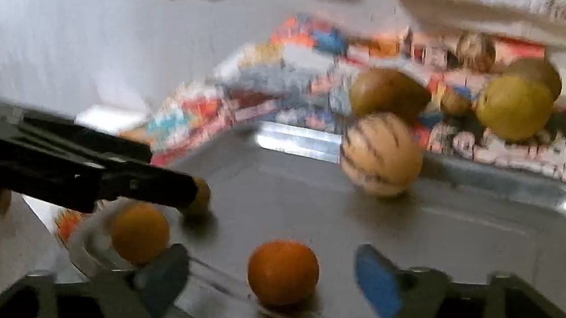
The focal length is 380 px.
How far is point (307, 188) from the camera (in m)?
0.263
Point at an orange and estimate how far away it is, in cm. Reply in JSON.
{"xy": [283, 270], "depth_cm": 16.6}
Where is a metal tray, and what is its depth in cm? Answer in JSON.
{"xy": [468, 219], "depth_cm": 20.8}
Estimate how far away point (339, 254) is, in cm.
20.5
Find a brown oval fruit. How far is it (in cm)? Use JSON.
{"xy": [378, 89], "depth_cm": 30.1}
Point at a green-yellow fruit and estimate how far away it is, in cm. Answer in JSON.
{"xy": [514, 105], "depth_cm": 24.7}
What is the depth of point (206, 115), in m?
0.379
